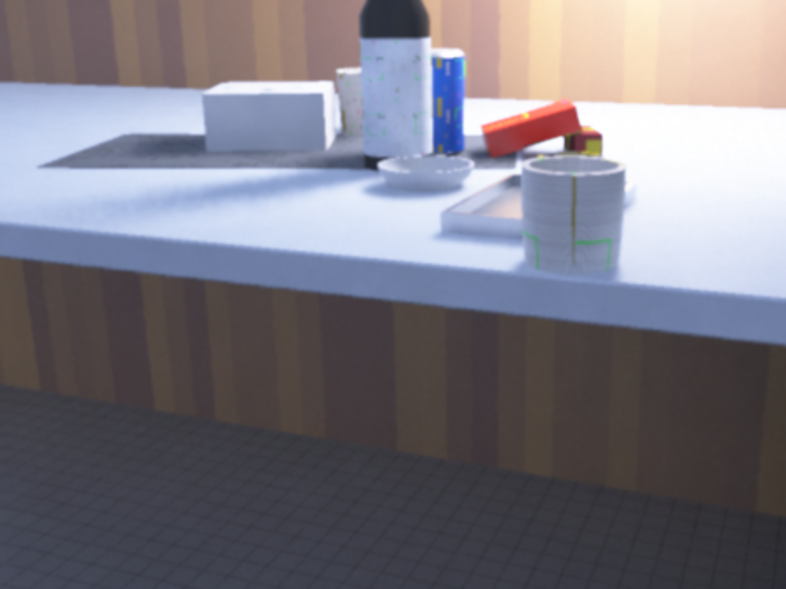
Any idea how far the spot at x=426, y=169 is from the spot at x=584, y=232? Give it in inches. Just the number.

13.6

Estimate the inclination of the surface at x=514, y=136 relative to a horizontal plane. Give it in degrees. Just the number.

90

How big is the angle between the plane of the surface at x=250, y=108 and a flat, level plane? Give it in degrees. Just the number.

90

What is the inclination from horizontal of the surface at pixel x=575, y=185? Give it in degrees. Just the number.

90

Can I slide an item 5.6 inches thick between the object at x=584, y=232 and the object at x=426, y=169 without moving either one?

Yes

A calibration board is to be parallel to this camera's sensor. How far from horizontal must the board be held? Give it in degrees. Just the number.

72

